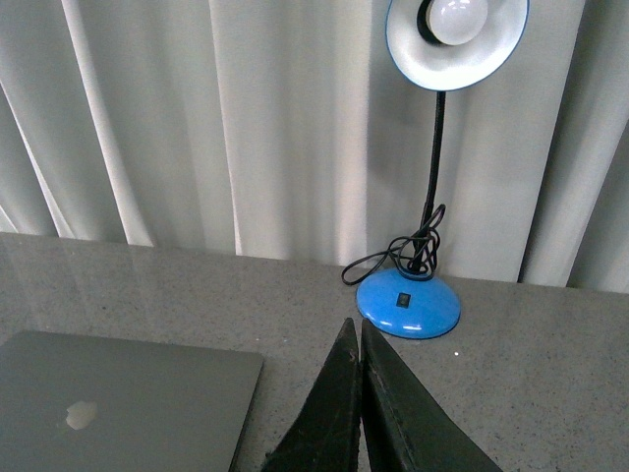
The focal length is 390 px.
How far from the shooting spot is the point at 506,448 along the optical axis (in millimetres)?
361

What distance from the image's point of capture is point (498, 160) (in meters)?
0.498

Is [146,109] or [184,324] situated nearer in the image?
[184,324]

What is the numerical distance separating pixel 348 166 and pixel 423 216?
122 millimetres

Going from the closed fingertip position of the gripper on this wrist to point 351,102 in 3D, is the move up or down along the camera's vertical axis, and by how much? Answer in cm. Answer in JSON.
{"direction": "up", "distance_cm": 19.9}

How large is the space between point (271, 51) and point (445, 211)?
0.318 meters

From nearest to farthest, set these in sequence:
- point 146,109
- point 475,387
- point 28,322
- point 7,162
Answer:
point 475,387 → point 28,322 → point 146,109 → point 7,162

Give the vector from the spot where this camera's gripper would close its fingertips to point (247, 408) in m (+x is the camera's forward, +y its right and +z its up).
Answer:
(0.284, -0.075, -0.143)

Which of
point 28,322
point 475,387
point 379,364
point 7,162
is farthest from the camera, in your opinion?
point 7,162

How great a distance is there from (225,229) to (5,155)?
37.0 centimetres

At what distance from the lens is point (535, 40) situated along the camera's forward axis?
0.423 meters

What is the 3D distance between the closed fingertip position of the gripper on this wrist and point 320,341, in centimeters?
39.1

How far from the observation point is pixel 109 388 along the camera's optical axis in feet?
1.314

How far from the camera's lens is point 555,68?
0.432 meters

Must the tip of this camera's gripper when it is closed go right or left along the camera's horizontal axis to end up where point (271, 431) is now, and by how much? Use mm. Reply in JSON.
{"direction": "left", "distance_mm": 49}

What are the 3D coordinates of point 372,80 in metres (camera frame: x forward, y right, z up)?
(0.478, 0.071, 0.197)

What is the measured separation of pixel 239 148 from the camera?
545 millimetres

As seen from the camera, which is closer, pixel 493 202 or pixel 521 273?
pixel 493 202

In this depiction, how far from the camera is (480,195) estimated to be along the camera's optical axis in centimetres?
52.9

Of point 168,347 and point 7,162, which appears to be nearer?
point 168,347

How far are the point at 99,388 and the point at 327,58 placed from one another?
17.96 inches

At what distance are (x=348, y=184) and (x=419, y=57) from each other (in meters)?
0.226

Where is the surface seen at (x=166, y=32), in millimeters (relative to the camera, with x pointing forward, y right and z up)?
(505, -193, 271)

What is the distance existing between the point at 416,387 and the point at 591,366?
0.495m

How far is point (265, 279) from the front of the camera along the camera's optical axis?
1.923 feet

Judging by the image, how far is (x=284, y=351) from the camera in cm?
46.2

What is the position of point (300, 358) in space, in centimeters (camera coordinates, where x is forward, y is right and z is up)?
(45.4, -1.7, -13.6)
